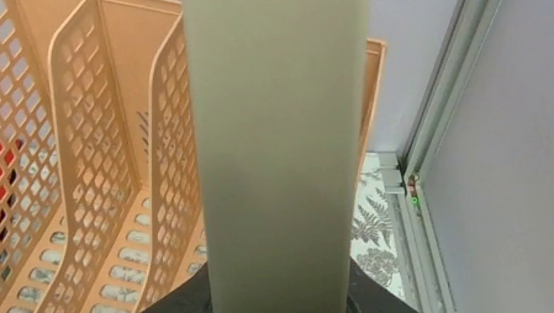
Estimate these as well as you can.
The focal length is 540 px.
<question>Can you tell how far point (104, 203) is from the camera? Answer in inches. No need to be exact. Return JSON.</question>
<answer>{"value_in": 21}</answer>
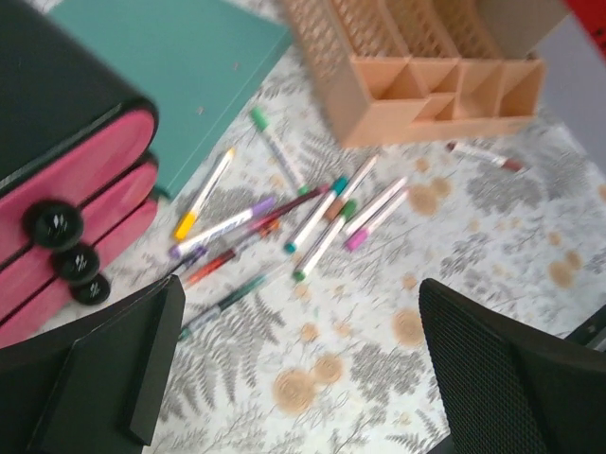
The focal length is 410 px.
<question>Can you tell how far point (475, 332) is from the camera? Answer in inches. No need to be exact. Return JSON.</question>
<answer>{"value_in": 4}</answer>
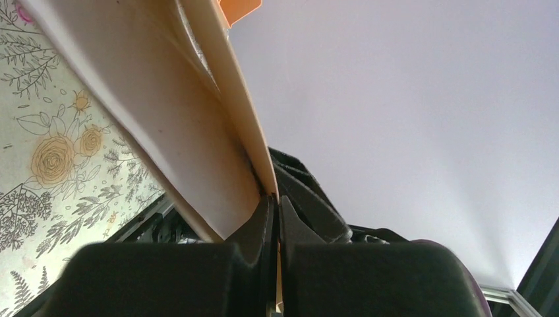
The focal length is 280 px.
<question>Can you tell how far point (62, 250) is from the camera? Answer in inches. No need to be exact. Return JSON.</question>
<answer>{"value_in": 10}</answer>
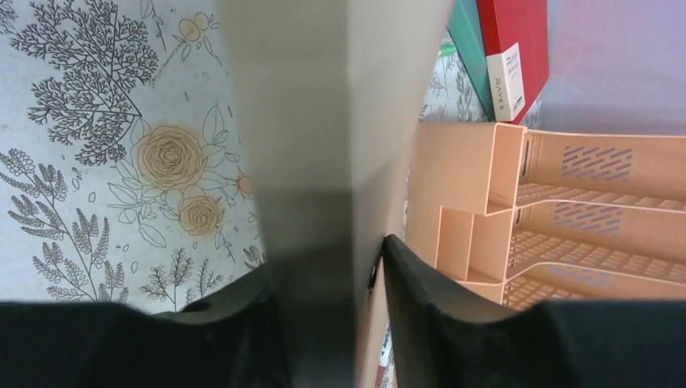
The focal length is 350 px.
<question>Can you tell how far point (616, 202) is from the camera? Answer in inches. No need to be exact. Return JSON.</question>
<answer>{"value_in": 17}</answer>
